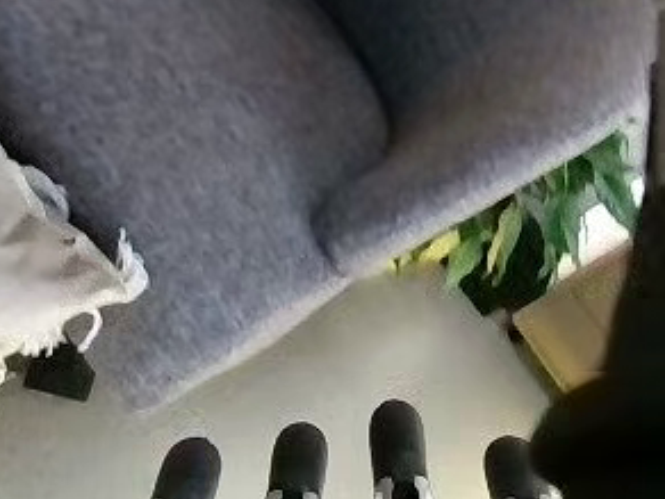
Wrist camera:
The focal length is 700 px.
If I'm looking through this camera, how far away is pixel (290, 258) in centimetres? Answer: 59 centimeters.
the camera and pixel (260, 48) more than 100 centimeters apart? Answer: No.
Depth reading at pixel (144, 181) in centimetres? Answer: 52 centimeters or so.
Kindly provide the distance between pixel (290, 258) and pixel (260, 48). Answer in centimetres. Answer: The distance is about 26 centimeters.
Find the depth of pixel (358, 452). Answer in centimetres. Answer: I'd say 108 centimeters.
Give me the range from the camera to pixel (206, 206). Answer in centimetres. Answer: Around 55 centimeters.
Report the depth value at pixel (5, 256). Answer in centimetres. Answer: The depth is 45 centimeters.
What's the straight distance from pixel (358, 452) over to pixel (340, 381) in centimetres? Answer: Roughly 12 centimeters in a straight line.
